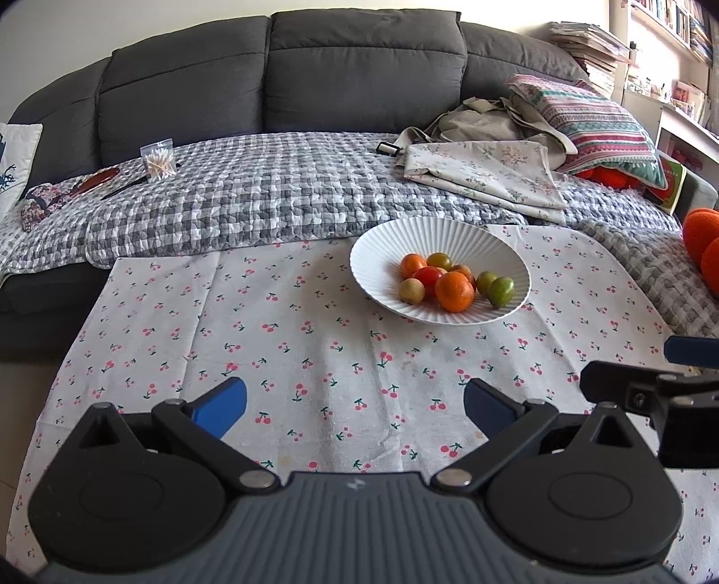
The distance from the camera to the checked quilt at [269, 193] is 48.4 cm.
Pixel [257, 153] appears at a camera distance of 66.9 cm.
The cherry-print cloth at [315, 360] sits 32.0 cm from the camera.
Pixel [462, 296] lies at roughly 32.3 cm from the camera.
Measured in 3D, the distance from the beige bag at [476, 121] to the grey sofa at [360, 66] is 36.1 cm.
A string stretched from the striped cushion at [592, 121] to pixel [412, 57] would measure 52.6 cm.
